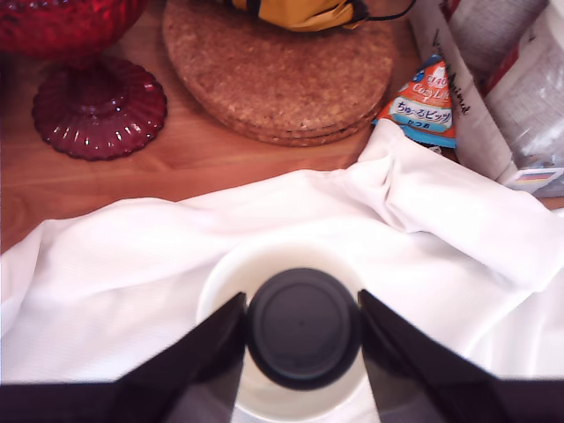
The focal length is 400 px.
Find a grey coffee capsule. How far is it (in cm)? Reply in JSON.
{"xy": [304, 327], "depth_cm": 10.9}
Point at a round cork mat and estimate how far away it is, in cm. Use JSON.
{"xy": [278, 66], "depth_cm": 31.2}
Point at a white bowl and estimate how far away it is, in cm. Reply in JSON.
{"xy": [231, 278], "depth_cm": 19.1}
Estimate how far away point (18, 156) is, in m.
0.28
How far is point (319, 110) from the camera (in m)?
0.30
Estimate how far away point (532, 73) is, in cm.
24.9
